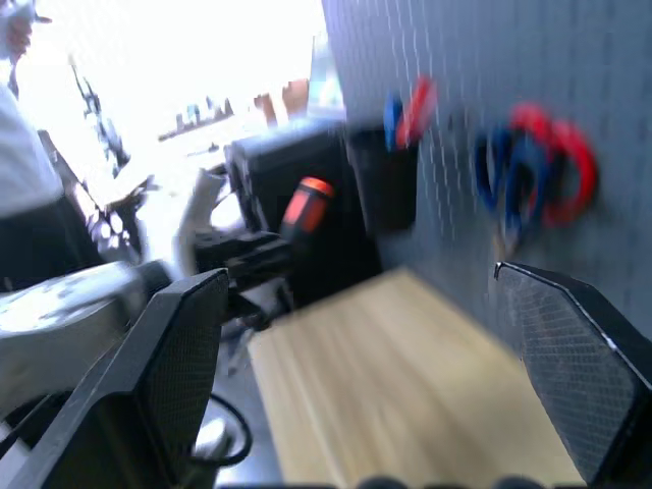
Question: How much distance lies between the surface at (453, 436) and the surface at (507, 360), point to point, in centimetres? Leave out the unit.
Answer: 11.1

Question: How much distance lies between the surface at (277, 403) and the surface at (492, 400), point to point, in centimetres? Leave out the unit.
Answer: 23.8

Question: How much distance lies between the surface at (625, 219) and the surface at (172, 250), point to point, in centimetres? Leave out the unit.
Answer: 28.1

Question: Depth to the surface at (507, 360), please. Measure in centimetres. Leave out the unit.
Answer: 43.4

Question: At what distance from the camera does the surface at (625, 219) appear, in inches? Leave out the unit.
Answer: 10.0

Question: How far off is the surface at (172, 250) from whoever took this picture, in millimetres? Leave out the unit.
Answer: 233

